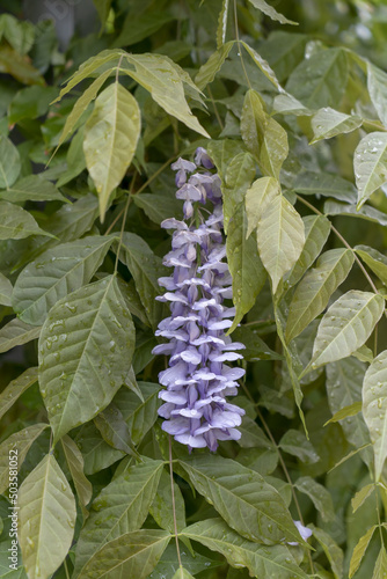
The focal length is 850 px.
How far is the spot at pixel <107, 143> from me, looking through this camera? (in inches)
15.6 in.

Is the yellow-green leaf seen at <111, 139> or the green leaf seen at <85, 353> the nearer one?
The yellow-green leaf.

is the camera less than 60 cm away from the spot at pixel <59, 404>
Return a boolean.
True

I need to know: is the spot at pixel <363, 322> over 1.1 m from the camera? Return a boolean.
False

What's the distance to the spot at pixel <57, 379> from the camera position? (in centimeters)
45.0 cm.

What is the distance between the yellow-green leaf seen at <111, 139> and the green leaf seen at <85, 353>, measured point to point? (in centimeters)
12.3 cm.

